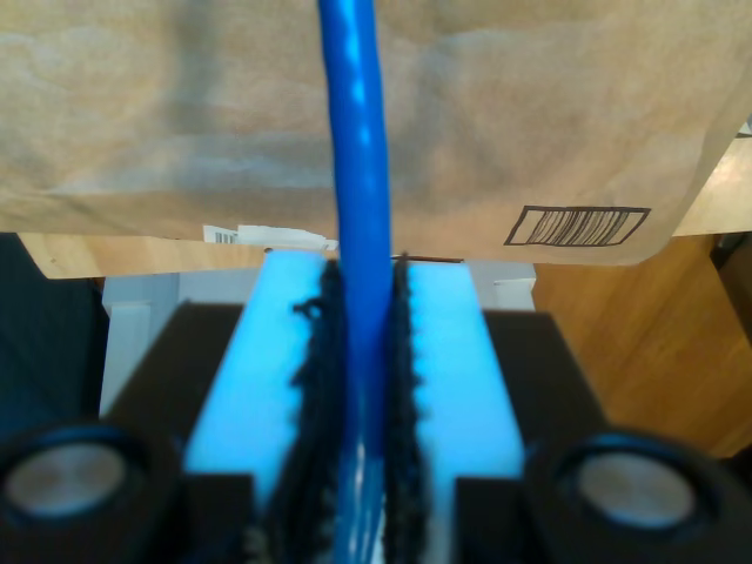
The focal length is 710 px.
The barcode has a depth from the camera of 0.393 m.
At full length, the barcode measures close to 0.071 m.
